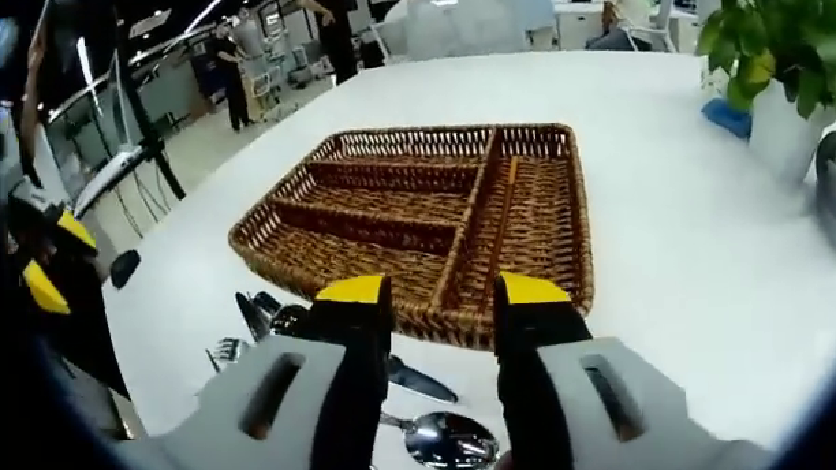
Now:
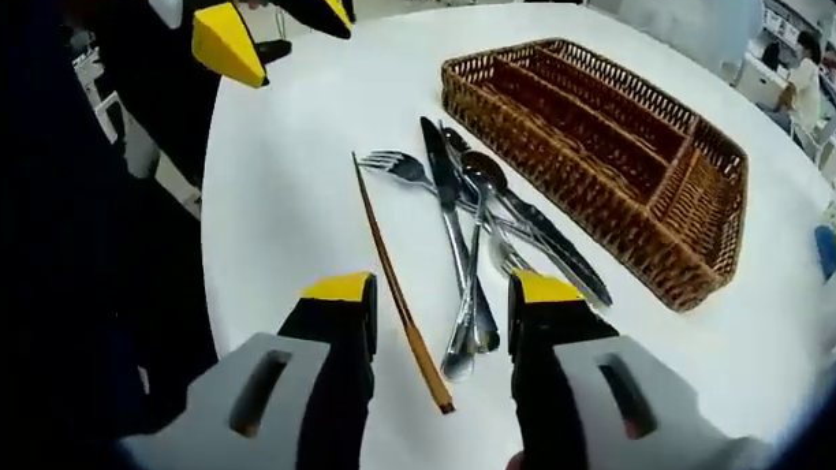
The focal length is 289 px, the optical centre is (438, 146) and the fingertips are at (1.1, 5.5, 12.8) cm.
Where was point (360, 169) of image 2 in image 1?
[217, 363]
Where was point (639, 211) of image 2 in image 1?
[423, 310]
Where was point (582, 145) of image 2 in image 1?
[377, 245]
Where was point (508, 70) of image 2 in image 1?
[286, 207]
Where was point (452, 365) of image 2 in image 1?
out of view
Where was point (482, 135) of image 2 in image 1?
[286, 288]
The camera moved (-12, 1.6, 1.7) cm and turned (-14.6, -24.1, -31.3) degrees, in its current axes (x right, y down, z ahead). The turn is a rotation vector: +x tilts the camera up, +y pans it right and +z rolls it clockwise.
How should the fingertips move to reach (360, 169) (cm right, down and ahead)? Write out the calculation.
Same point in image 1: (217, 363)
Lens distortion: too large to triangulate
Depth by eye ≈ 25.7 cm
Right of the camera ≈ -7.1 cm
Down from the camera ≈ 2.1 cm
From the fingertips = (right, down, depth) - fingertips = (-7.1, 2.1, 25.7) - (1.1, 5.5, 12.8) = (-8.2, -3.4, 12.9) cm
Is that point where the fingertips would close? no
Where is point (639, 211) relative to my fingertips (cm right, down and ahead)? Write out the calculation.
Same point in image 1: (423, 310)
Lens distortion: too large to triangulate
Depth by eye ≈ 15.8 cm
Right of the camera ≈ 13.7 cm
Down from the camera ≈ 4.4 cm
From the fingertips = (right, down, depth) - fingertips = (13.7, 4.4, 15.8) - (1.1, 5.5, 12.8) = (12.6, -1.1, 3.0) cm
Is that point where the fingertips would close? no
